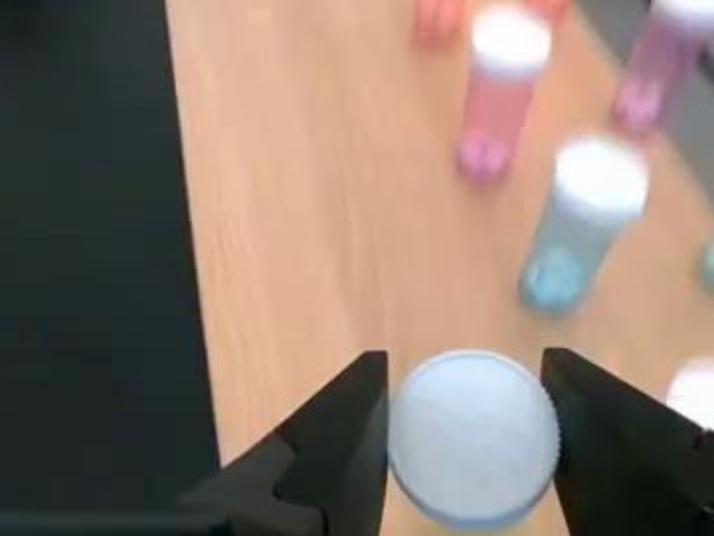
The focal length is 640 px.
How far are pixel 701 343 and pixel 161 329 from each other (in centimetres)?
28.7

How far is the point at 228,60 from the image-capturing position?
288 mm

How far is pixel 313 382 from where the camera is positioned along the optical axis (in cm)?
20.4

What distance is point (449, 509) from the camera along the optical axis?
0.09m

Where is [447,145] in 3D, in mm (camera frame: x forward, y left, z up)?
(260, -38, 50)

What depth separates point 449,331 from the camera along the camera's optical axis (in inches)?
8.39

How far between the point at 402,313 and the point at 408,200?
0.162 ft

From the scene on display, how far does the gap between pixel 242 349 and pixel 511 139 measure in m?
0.12

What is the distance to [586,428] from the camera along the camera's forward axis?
3.19 inches

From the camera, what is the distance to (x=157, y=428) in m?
0.35

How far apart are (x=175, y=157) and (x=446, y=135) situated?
25.2cm

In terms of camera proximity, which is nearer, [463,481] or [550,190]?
[463,481]

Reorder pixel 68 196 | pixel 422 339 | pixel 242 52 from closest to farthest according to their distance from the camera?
pixel 422 339
pixel 242 52
pixel 68 196

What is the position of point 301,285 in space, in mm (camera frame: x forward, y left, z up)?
(224, 19, -6)

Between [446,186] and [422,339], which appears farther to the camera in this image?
[446,186]

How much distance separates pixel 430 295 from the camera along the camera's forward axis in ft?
0.72

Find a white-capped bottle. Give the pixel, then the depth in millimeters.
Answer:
(471,428), 95 millimeters

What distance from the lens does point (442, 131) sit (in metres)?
0.26
